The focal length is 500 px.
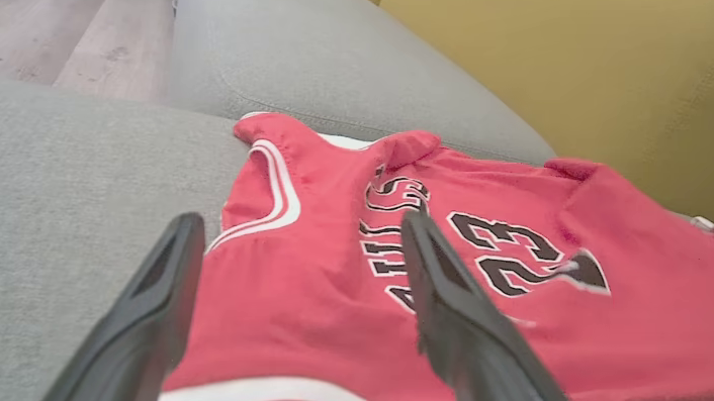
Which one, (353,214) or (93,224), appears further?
(353,214)

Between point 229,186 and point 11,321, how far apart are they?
0.15 m

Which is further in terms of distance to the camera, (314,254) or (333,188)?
(333,188)

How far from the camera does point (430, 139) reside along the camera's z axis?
426 mm

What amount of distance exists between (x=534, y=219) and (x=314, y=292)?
0.24 m

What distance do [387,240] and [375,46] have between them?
0.62 meters

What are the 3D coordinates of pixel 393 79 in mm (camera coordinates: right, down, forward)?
(52, -175, 717)

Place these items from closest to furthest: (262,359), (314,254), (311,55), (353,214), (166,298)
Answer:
(166,298), (262,359), (314,254), (353,214), (311,55)

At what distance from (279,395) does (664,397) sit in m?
0.17

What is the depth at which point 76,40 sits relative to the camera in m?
1.35

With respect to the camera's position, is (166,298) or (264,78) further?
(264,78)

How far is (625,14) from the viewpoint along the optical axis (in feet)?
2.59

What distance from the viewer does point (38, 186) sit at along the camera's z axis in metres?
0.23

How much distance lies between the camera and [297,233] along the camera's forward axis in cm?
23.0

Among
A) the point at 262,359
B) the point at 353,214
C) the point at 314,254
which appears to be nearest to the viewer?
the point at 262,359

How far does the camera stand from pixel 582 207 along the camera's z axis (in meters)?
0.39

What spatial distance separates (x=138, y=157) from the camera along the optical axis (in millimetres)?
291

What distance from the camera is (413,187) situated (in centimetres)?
36.4

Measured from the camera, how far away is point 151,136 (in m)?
0.33

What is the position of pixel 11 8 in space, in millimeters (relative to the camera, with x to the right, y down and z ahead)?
(-1058, -593, 1381)

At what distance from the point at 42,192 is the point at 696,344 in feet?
1.11

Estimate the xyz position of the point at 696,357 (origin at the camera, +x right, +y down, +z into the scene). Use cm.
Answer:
(16.4, 7.6, 25.4)

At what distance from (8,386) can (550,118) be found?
87.3cm
